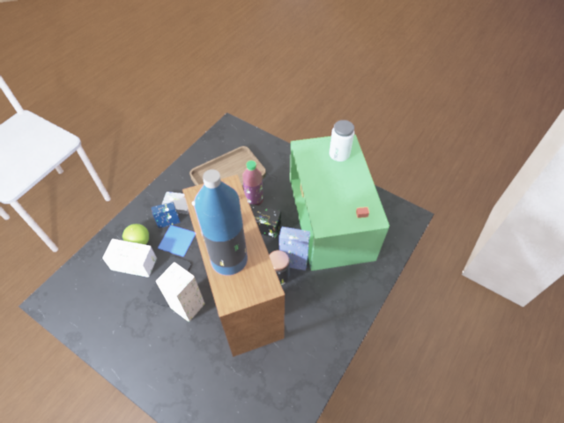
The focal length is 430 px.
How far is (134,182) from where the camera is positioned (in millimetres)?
2456

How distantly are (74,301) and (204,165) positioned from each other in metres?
0.623

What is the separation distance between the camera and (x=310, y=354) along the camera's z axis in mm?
1193

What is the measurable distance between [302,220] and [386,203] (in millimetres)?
308

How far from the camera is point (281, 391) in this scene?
113.8 centimetres

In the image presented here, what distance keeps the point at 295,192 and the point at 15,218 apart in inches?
67.35

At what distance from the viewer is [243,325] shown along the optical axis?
3.366ft

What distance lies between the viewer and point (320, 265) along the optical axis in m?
1.322

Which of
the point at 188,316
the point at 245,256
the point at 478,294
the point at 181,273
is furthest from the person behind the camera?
the point at 478,294

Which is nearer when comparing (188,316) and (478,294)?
(188,316)

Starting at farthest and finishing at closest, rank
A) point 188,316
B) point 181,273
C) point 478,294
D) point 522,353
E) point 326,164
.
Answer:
point 478,294
point 522,353
point 326,164
point 188,316
point 181,273

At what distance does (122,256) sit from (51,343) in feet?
3.210

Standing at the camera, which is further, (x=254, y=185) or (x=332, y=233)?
(x=254, y=185)

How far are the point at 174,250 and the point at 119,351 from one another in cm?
34.0

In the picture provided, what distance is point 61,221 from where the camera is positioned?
7.561 ft

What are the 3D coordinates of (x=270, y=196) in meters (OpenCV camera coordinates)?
(-0.042, -0.051, 1.504)

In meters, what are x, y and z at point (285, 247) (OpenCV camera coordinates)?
(0.009, 0.104, 1.243)

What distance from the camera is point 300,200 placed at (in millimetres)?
1479

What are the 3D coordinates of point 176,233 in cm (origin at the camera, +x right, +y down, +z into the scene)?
(-35.0, 7.5, 141.3)

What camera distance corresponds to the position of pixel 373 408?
5.830ft

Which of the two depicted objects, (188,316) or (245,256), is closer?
(245,256)

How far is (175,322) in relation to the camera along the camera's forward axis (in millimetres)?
1246

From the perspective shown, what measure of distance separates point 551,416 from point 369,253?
1.197m
